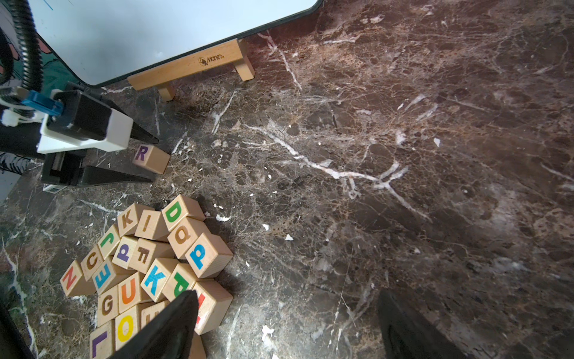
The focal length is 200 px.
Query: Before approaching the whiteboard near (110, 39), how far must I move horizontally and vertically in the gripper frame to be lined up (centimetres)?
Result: 24.8 cm left, 13.2 cm up
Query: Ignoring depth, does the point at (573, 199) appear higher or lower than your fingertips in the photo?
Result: Higher
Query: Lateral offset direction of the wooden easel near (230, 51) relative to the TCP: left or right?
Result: Left
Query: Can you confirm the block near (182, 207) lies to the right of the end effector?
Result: No
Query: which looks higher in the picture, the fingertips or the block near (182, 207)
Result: The block near (182, 207)
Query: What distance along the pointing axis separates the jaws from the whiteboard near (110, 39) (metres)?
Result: 0.275 m
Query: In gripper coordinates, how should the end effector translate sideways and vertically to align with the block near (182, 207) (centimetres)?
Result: 11.5 cm left, 3.3 cm down
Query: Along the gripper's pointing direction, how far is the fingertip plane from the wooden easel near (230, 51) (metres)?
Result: 0.230 m
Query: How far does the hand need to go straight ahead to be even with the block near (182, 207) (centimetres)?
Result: 12.6 cm
